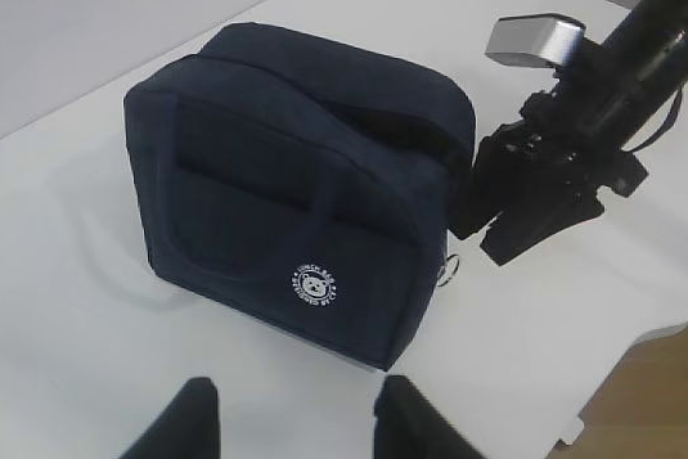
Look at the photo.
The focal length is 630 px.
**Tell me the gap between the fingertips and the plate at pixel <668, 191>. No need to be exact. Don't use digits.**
Plate not found.

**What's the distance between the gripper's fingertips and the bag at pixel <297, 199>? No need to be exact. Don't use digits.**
Ten inches.

